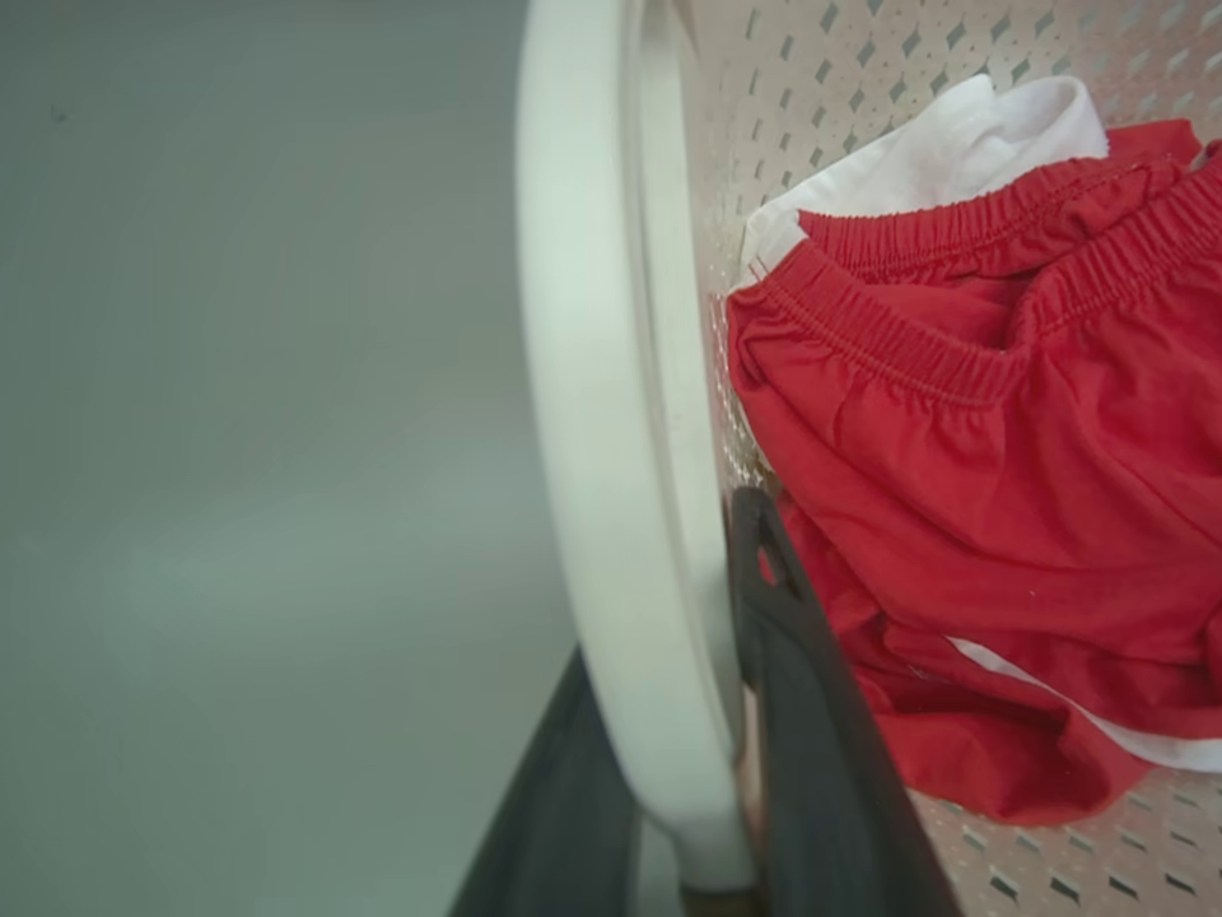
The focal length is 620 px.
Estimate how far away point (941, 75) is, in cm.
17.7
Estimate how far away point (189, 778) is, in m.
0.327
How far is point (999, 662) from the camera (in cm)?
17.1
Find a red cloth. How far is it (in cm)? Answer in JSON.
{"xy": [1096, 422], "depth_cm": 15.5}
